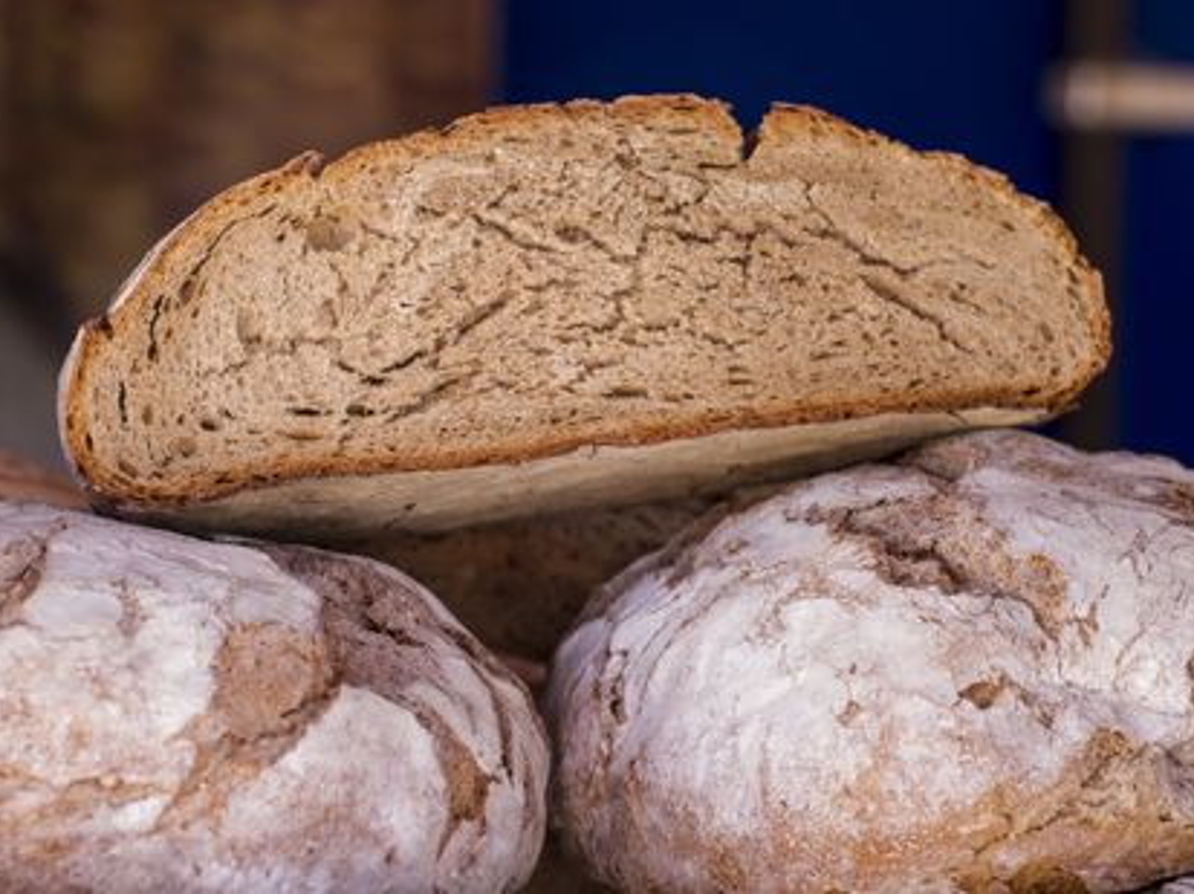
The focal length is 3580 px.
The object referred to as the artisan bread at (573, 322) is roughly 260 millimetres long.
